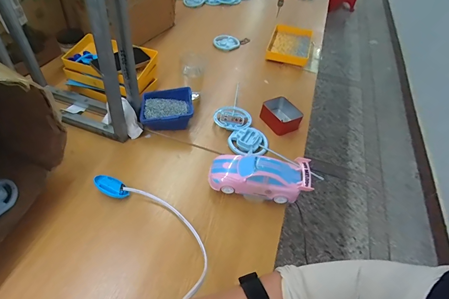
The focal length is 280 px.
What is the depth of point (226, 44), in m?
0.957
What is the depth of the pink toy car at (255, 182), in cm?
57.0
